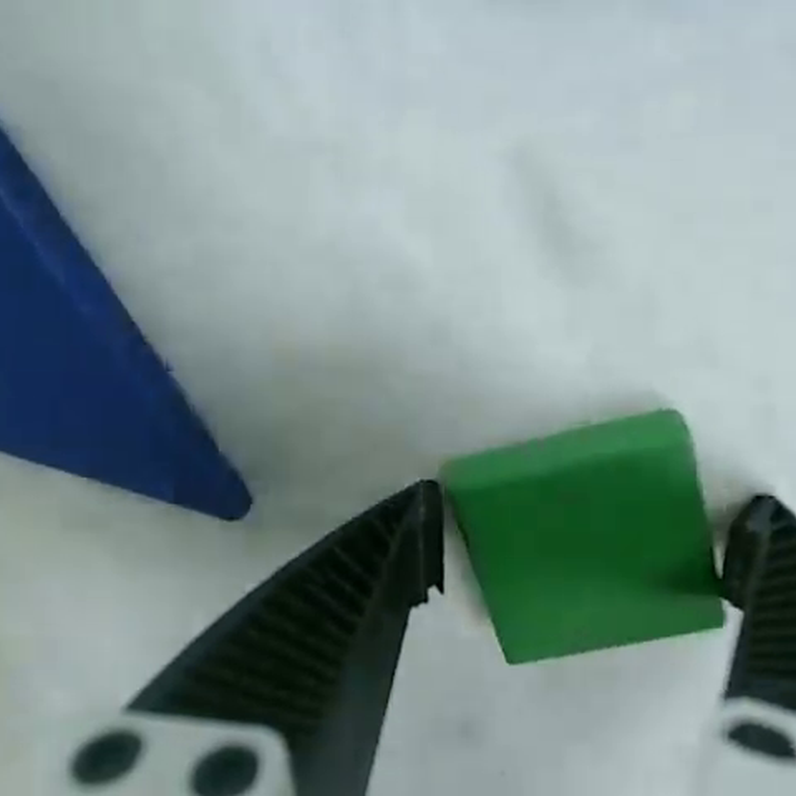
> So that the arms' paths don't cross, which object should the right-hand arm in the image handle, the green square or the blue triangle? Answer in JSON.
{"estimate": "the green square"}
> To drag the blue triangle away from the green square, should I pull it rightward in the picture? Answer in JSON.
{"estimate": "no"}
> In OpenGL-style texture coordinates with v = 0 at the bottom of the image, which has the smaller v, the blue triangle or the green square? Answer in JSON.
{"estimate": "the green square"}
